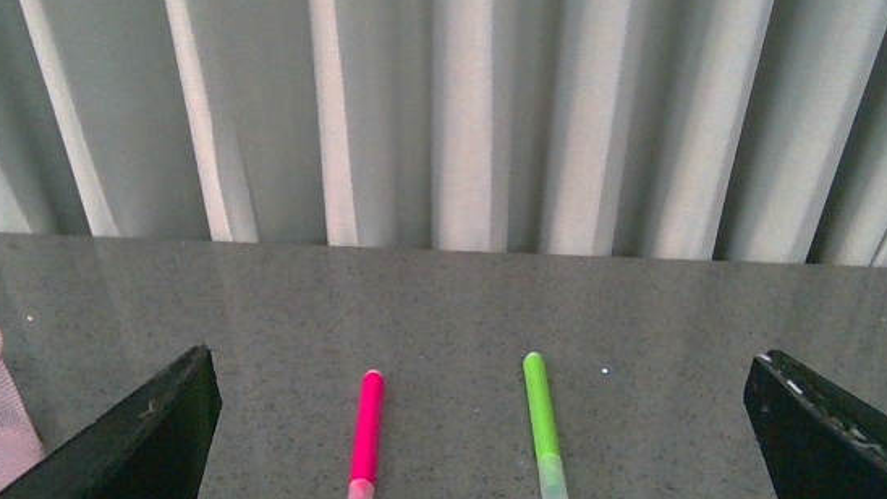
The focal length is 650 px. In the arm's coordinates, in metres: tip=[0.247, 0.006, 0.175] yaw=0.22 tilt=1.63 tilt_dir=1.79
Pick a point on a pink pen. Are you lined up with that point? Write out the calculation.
Pink pen: at (364, 456)
Going straight down, the gripper lands: below the picture
Gap right in the picture ≈ -0.048 m
Gap up in the picture ≈ 0.216 m
Picture right, in the arm's axes = (cos(yaw), sin(yaw)) = (cos(0.22), sin(0.22)) = (0.976, 0.218)
Picture up, in the arm's axes = (-sin(yaw), cos(yaw)) = (-0.218, 0.976)
Move = gap right · picture right + gap up · picture up = -0.048 · (0.976, 0.218) + 0.216 · (-0.218, 0.976) = (-0.094, 0.200) m
Target = tip + move = (0.247, 0.006) + (-0.094, 0.200) = (0.153, 0.206) m
Distance to move = √((-0.094)² + 0.200²) = 0.221 m
Lined up (within 0.02 m)? 0.221 ≥ 0.02, so no
